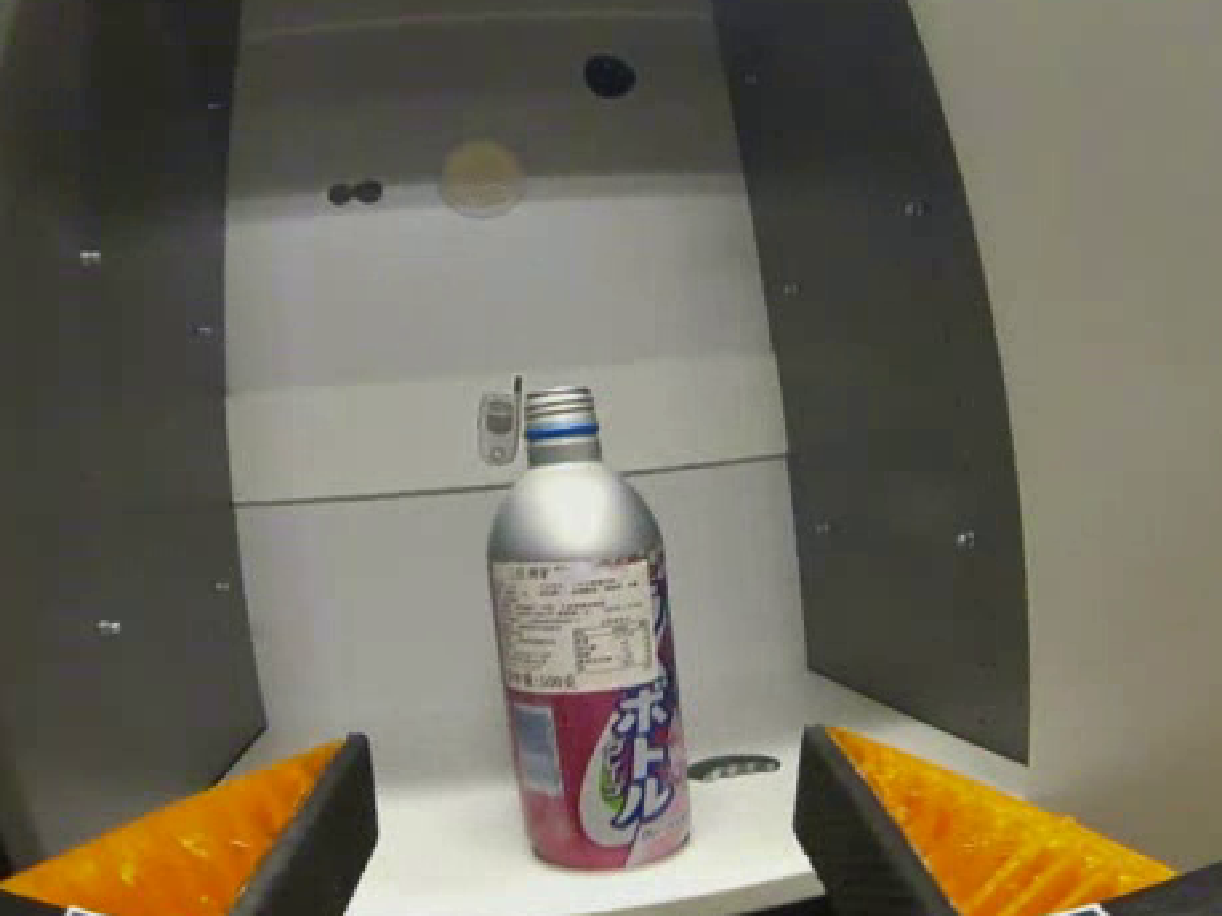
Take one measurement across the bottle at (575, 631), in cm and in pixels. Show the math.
Real size ≈ 5.6 cm
Edges: (496, 641), (668, 621)
Size in the image = √((668 - 496)² + (641 - 621)²) = 173 px
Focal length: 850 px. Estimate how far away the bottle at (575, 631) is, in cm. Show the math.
Distance from the camera = focal length × real size / size in the image = 850 × 5.6 / 173 = 27.5 cm
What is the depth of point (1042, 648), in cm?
25.1
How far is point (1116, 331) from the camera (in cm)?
21.5
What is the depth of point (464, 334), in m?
0.503
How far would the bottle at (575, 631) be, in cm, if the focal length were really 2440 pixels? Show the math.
Distance from the camera = focal length × real size / size in the image = 2440 × 5.6 / 173 = 79.0 cm
